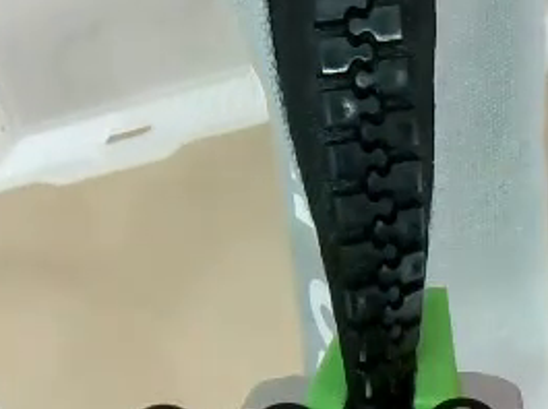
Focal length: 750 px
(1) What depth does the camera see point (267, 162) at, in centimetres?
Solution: 50.7 cm
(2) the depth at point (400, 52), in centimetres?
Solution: 10.6 cm
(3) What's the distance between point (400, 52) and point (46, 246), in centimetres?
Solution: 49.4 cm
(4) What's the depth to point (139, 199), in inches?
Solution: 20.9 in
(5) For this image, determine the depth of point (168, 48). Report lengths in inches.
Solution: 18.8 in
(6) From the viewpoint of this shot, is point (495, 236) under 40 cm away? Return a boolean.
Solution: True
